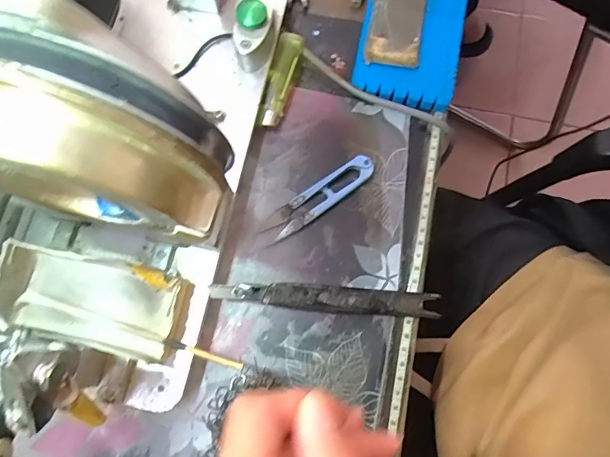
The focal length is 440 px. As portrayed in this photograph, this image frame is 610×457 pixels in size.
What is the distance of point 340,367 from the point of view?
12.31 inches

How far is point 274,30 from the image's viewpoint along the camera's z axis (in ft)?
1.149

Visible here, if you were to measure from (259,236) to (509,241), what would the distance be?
0.272m

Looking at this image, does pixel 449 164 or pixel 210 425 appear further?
pixel 449 164

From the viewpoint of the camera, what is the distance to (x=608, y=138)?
0.404 meters

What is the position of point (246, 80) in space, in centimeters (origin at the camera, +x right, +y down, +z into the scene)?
(-4.6, -11.6, 34.3)

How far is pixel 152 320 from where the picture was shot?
296 mm

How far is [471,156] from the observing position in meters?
1.113

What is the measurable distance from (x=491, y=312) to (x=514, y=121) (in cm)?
80.8

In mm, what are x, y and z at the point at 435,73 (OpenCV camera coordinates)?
(106, -127, 356)

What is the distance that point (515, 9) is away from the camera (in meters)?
1.111

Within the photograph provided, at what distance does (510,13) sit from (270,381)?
1184 mm

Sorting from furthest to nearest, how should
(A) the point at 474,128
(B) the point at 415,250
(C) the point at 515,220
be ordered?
(A) the point at 474,128 → (C) the point at 515,220 → (B) the point at 415,250

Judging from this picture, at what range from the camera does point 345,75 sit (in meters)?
0.357

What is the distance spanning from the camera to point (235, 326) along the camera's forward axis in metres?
0.320

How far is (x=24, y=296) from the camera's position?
0.293m

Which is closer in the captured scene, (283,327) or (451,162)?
(283,327)

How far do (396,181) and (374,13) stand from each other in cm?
14.0

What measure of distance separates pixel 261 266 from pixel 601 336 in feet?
0.906

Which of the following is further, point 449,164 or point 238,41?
point 449,164

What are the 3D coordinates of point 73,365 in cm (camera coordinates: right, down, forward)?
(-10.9, 6.4, 20.7)

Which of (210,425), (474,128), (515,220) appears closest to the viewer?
(210,425)

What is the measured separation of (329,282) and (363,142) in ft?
0.382
